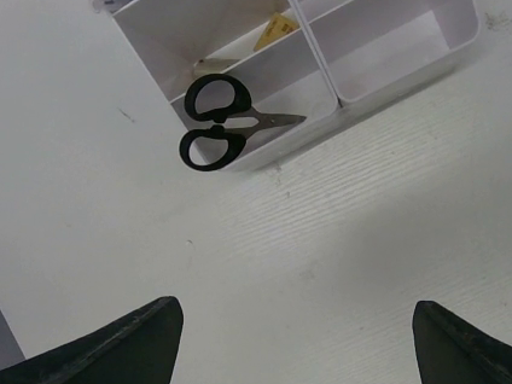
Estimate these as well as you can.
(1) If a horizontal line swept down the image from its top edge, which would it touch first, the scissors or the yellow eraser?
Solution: The yellow eraser.
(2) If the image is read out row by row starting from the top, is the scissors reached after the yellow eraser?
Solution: Yes.
